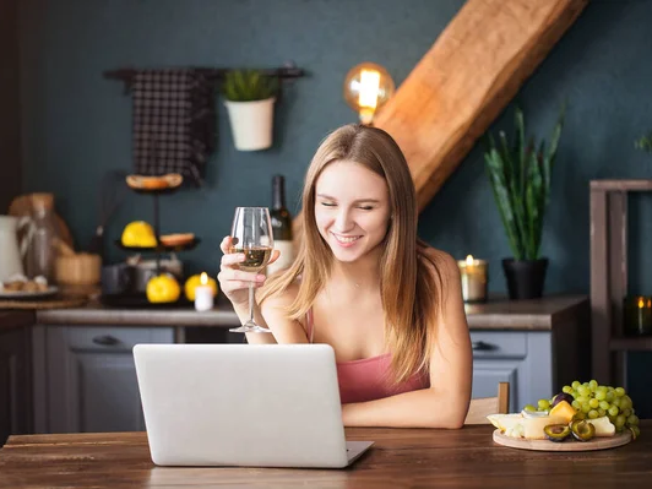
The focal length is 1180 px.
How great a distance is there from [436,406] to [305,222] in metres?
0.49

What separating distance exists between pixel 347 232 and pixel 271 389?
2.02 ft

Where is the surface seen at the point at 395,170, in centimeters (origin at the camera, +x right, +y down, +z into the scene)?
(15, -16, 256)

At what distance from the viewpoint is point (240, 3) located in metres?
4.70

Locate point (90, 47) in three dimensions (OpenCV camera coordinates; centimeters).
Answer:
(-96, -80, 480)

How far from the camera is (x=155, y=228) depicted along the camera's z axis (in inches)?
176

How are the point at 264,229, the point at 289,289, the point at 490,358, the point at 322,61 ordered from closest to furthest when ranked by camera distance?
the point at 264,229 → the point at 289,289 → the point at 490,358 → the point at 322,61

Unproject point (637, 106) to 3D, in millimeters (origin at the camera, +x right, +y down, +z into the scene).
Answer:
(1167, -518, 4395)

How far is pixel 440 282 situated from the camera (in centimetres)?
260

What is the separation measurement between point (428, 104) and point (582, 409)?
2.30 meters

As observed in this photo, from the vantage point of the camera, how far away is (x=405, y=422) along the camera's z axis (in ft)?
7.71

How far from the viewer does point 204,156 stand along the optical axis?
469 cm

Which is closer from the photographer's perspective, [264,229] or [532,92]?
[264,229]

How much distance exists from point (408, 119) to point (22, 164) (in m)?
1.65

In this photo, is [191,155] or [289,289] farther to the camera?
[191,155]

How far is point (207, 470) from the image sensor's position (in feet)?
6.55

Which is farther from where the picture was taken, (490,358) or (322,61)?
(322,61)

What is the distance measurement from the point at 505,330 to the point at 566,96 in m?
1.10

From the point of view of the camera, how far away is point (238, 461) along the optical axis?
2.00m

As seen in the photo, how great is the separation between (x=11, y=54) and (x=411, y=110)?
1.68 metres

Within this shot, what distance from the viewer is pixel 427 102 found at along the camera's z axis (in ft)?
14.0

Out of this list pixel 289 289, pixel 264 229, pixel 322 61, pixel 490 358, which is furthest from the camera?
pixel 322 61

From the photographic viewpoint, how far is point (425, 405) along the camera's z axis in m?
2.38
